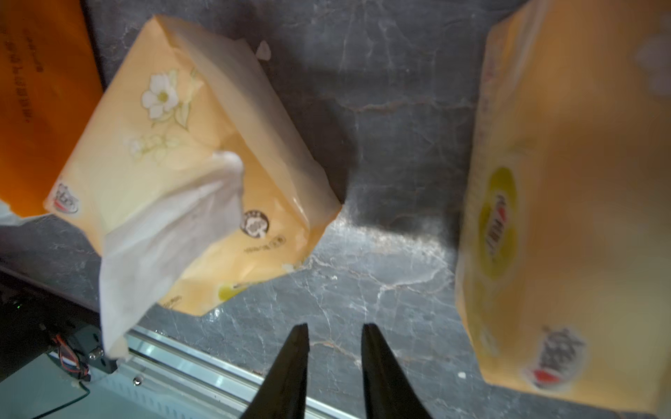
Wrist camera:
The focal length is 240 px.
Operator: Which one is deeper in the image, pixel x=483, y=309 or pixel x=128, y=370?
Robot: pixel x=128, y=370
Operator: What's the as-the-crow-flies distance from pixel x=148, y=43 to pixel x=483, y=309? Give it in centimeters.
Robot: 15.5
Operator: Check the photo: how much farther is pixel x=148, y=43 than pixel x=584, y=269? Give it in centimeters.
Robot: 2.0
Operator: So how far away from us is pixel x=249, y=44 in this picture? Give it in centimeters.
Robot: 12.2
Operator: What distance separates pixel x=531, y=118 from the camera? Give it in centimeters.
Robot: 6.4
